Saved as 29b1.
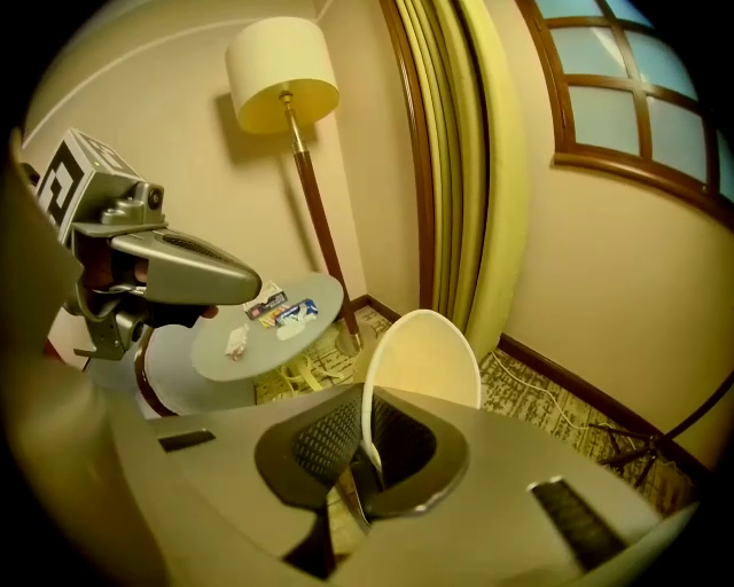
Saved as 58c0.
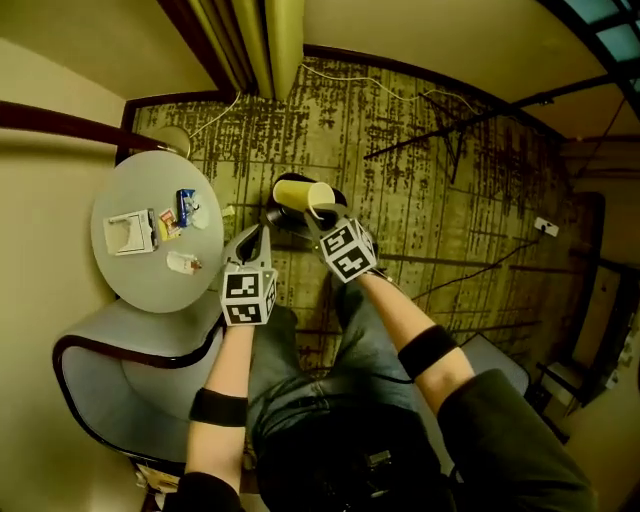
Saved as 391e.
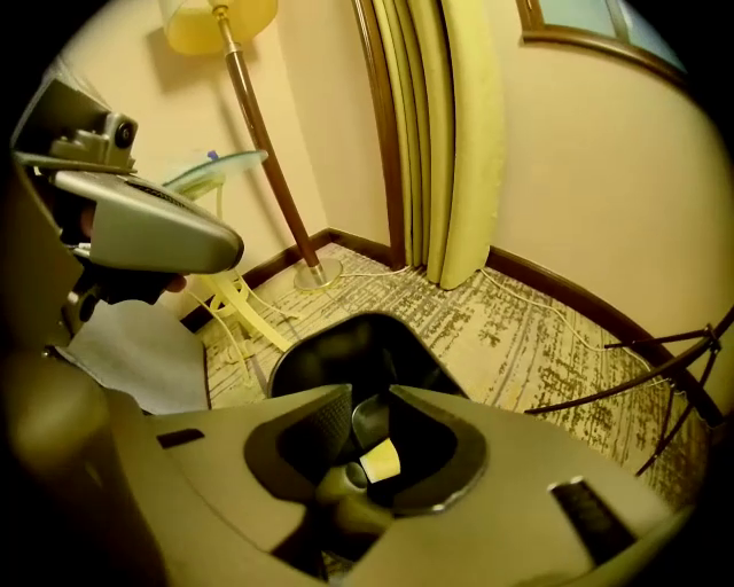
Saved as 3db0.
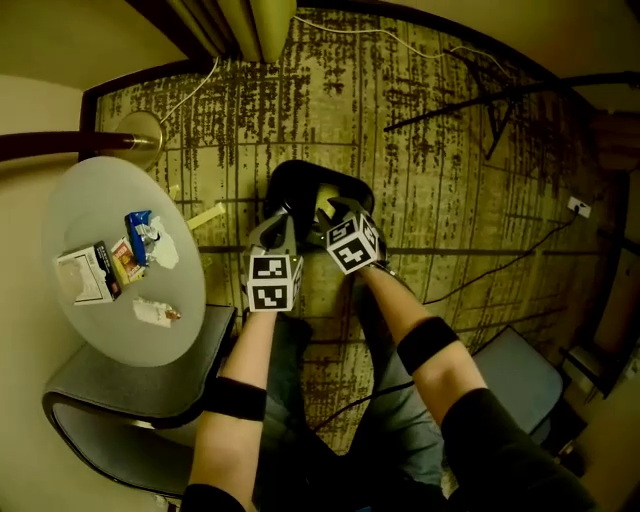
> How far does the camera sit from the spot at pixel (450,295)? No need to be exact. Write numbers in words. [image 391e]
twenty-six inches
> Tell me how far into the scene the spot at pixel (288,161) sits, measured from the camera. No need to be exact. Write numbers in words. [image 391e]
twenty-nine inches
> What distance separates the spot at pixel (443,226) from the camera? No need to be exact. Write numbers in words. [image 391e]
twenty-one inches
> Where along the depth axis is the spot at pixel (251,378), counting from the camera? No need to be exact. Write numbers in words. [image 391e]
twenty inches
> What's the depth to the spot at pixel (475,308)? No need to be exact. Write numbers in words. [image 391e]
twenty-three inches
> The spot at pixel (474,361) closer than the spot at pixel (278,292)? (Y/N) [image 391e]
Y
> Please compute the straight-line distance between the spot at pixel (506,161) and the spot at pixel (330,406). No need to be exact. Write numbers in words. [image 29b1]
twenty-three inches
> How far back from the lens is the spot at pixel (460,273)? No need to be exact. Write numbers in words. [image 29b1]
twenty-three inches
